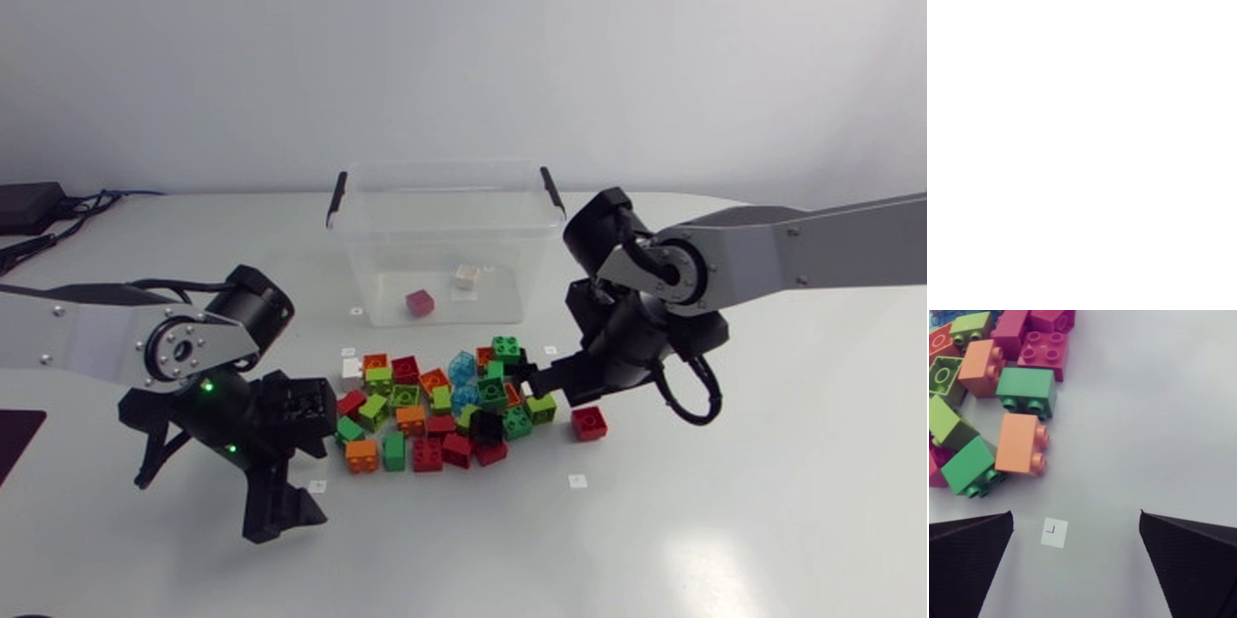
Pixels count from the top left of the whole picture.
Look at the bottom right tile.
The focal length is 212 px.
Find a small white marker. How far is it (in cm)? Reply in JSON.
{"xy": [1053, 532], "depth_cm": 13.2}
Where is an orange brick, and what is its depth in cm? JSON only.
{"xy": [1020, 442], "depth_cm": 10.8}
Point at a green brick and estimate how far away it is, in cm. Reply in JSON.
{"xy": [967, 468], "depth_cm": 10.6}
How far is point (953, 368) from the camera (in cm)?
13.4
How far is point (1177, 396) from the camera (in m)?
0.147
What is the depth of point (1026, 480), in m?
0.136
